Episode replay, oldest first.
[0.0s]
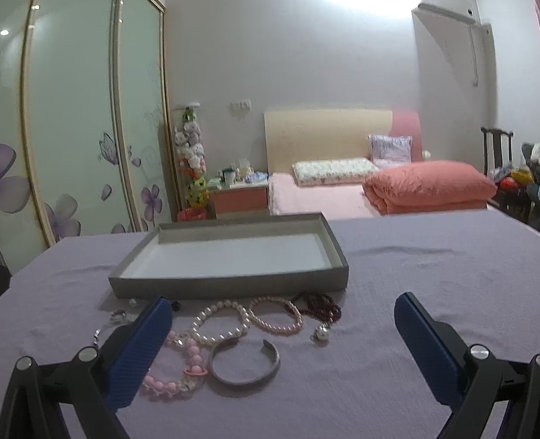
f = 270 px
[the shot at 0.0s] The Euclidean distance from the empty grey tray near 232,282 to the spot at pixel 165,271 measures 14.7 cm.
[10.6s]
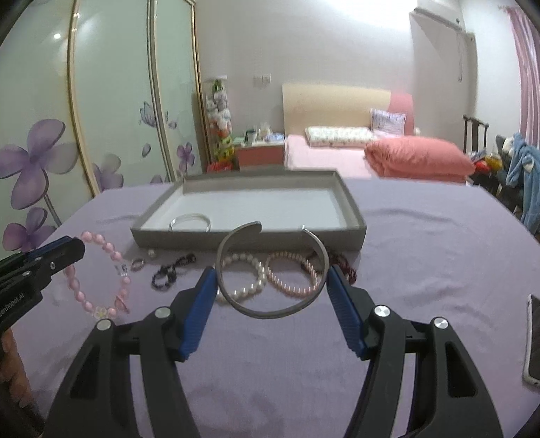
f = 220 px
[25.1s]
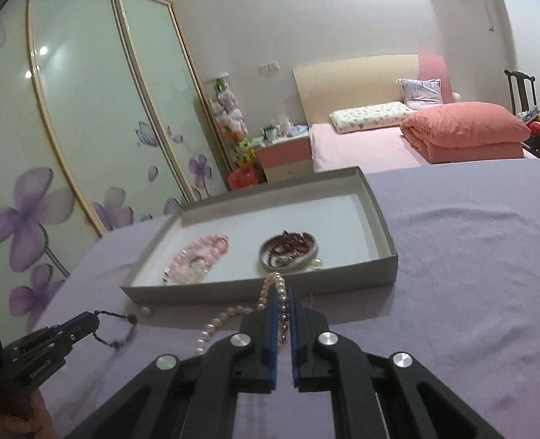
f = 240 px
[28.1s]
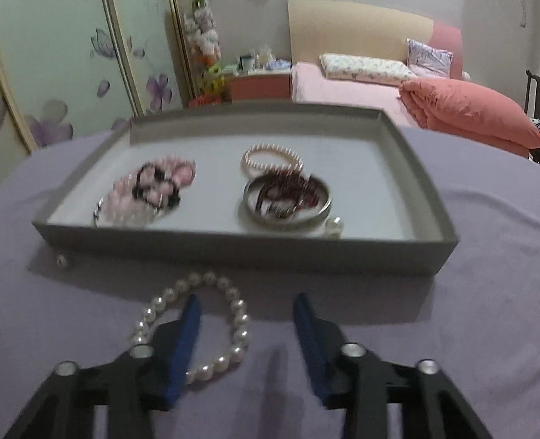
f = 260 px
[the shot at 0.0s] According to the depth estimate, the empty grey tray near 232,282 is 31.1 cm from the camera.
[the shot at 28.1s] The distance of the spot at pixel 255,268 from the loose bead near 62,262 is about 15.8 cm.
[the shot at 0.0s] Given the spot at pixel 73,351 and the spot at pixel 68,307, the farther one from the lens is the spot at pixel 68,307.
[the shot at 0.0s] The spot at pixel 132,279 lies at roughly 31.5 cm from the camera.
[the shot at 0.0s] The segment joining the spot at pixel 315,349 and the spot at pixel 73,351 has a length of 27.9 cm.
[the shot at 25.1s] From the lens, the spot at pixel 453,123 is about 81.7 cm away.
